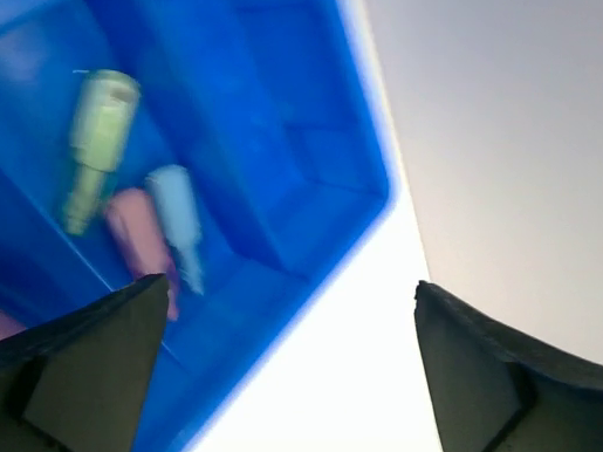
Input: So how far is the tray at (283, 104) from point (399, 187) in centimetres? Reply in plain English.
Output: Roughly 19.6 centimeters in a straight line.
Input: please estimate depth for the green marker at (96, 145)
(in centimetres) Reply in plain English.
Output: It's about 22.6 centimeters away.
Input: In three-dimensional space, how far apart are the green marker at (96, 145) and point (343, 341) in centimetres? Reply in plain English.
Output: It comes to 30.4 centimeters.
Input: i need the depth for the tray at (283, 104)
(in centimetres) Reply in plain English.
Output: About 30.6 centimeters from the camera.
